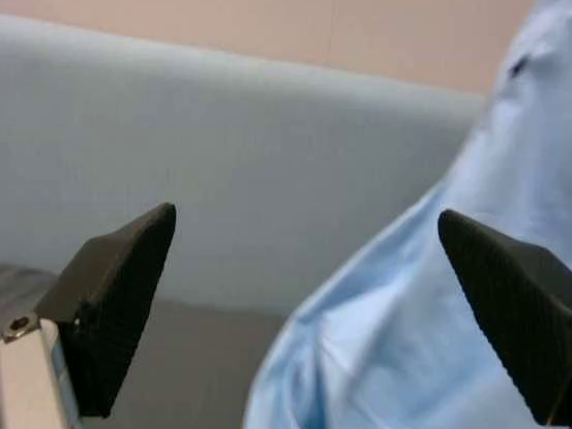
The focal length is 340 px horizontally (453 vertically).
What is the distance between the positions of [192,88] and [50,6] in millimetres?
301

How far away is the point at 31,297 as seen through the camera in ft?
1.987

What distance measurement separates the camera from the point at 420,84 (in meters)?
0.659

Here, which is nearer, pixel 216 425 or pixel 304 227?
pixel 216 425

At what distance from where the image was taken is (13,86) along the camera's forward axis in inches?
23.80

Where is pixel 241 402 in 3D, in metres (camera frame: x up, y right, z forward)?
(-0.205, -0.065, 0.482)

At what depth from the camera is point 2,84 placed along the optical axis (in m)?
0.603

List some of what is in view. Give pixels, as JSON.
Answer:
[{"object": "shirt", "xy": [447, 322]}]

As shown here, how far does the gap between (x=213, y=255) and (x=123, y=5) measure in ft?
1.315

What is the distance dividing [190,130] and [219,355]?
12.36 inches

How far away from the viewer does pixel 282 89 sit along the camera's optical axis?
0.625 m

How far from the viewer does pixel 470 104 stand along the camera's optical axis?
63.5 cm

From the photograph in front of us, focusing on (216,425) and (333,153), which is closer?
(216,425)

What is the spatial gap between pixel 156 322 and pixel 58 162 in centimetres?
30.5

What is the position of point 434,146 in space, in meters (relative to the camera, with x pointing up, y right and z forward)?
(0.095, 0.277, 0.633)

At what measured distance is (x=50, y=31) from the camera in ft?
1.938

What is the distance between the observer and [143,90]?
0.615m

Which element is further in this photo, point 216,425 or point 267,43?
point 267,43
